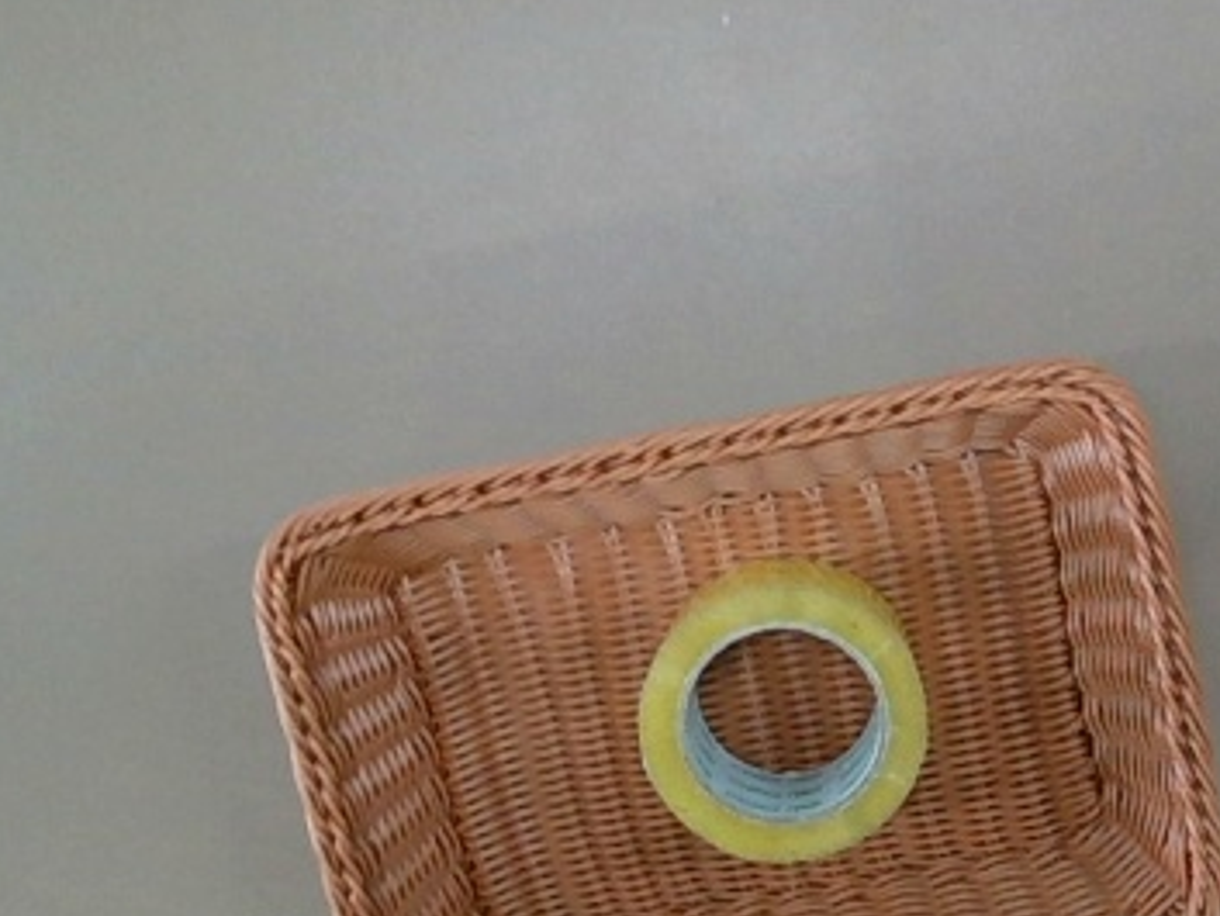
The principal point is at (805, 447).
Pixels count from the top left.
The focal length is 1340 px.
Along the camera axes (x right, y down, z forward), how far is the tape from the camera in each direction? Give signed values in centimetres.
-2.4, 14.2, 52.4
